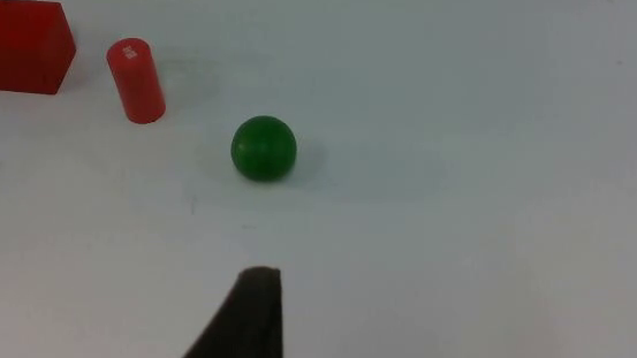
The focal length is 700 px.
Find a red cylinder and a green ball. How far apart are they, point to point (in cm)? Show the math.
Red cylinder: at (137, 81), depth ≈ 47.1 cm
Green ball: at (264, 147), depth ≈ 44.7 cm
Difference in the image plane ≈ 9.7 cm
Depth difference = 47.1 - 44.7 = 2.4 cm
Straight-line distance = √(difference in the image plane² + depth difference²) = √(9.7² + 2.4²) = 10.0 cm
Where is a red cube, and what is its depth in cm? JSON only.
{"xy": [24, 46], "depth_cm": 48.8}
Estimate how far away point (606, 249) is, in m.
0.44
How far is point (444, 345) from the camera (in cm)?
39.7
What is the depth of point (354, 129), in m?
0.50
